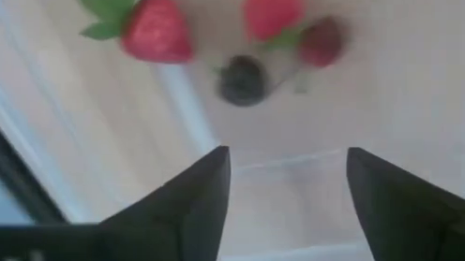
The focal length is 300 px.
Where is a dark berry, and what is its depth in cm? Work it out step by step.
Location: (243, 79)
Endpoints: (242, 55), (242, 106)
Size in the image = 106 - 55 = 51 px
Real size ≈ 2.7 cm
Depth = focal length × real size / size in the image = 300 × 2.7 / 51 = 15.9 cm
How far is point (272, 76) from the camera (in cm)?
15.6
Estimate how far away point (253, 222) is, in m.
0.202
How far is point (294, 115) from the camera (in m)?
0.165
